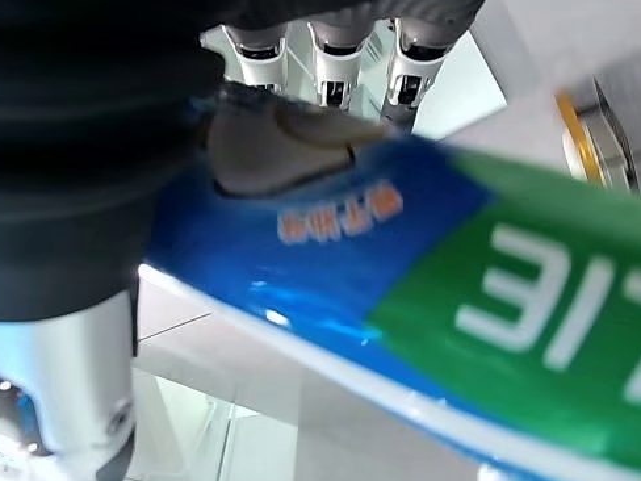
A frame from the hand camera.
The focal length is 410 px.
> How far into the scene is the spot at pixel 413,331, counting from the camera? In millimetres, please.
around 80 millimetres
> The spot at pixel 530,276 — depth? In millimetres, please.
around 77 millimetres
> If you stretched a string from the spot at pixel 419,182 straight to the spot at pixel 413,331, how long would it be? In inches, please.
around 1.2 inches
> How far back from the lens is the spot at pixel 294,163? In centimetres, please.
around 9.2 centimetres
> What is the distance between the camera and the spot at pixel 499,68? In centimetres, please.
around 58.3 centimetres
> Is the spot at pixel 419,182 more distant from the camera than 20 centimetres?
no
